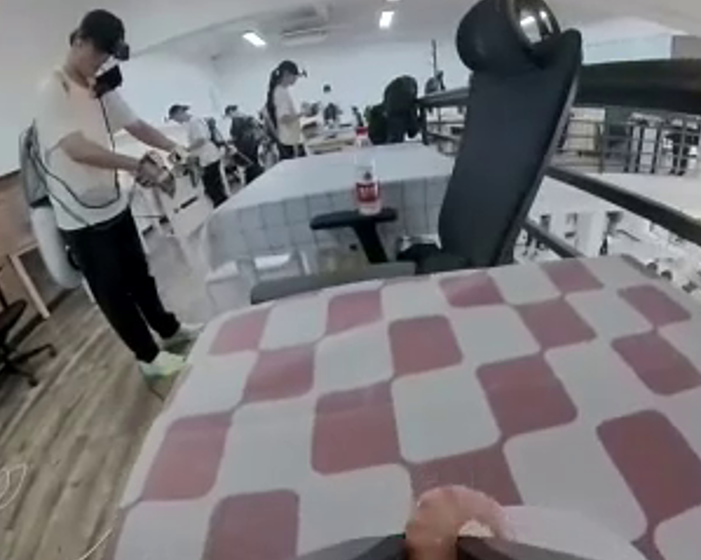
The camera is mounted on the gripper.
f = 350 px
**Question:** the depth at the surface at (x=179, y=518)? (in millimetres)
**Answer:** 207 millimetres.

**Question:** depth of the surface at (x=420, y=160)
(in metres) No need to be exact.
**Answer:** 1.35 metres.

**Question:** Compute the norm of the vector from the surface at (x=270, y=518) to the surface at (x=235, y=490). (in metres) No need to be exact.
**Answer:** 0.04 metres.

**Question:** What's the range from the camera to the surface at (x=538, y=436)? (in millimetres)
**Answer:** 201 millimetres.

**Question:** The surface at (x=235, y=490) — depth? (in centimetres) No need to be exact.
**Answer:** 22 centimetres.

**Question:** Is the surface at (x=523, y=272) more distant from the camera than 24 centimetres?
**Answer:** Yes.

